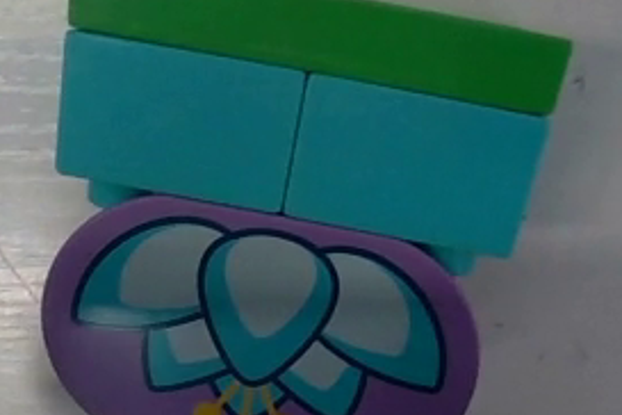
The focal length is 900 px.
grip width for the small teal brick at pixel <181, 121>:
19 millimeters.
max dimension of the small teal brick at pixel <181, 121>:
31 millimeters.
